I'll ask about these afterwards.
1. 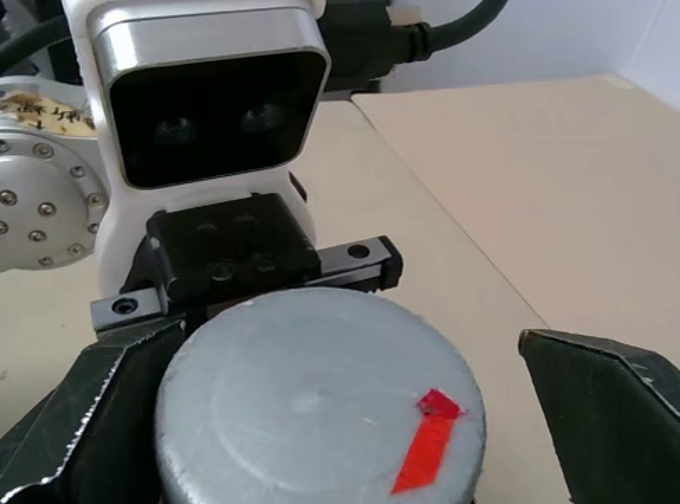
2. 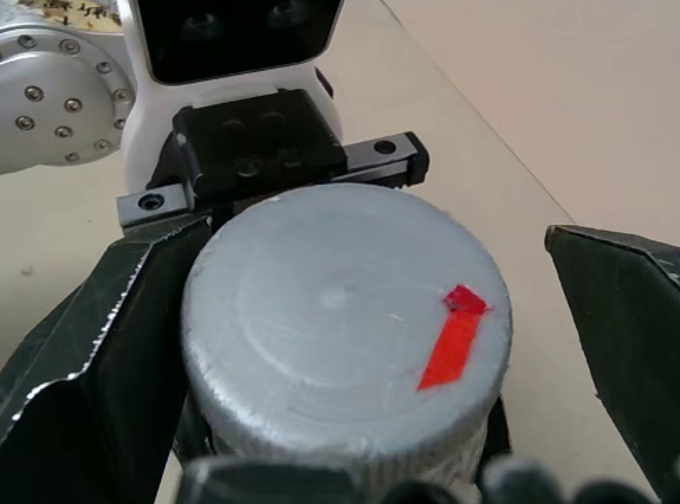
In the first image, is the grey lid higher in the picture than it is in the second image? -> no
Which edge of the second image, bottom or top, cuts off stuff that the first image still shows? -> top
